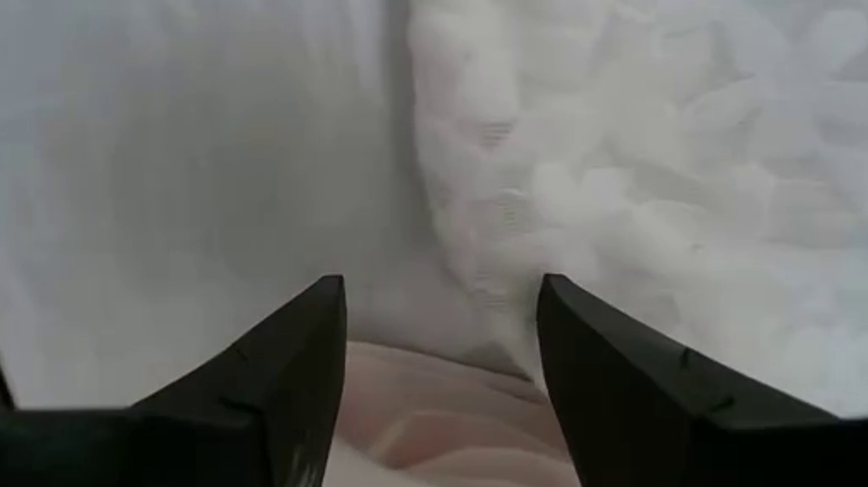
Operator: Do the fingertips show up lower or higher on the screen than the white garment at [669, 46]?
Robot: lower
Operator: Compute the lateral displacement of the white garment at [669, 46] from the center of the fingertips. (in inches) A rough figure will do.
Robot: right 2 in
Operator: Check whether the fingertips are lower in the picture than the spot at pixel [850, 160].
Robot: yes
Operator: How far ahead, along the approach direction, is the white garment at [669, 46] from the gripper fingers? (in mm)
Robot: 17 mm
